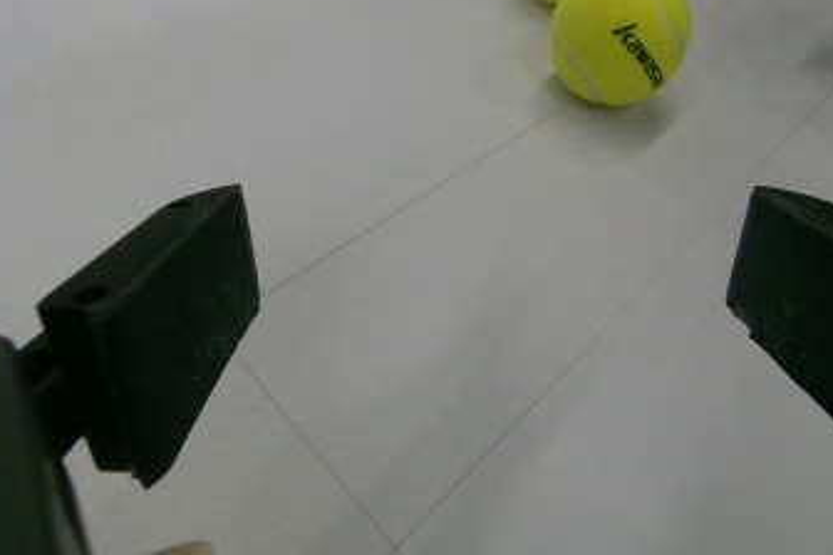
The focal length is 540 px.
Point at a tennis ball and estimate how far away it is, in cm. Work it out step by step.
Position in the image: (621, 28)
Edge pixels: (554, 33), (690, 33)
Span in the image = 690 - 554 = 136 px
True span ≈ 6.2 cm
Distance = focal length · true span / span in the image = 540 · 6.2 / 136 = 24.6 cm
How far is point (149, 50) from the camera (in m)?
0.268
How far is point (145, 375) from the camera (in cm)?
6.6
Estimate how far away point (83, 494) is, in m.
0.139
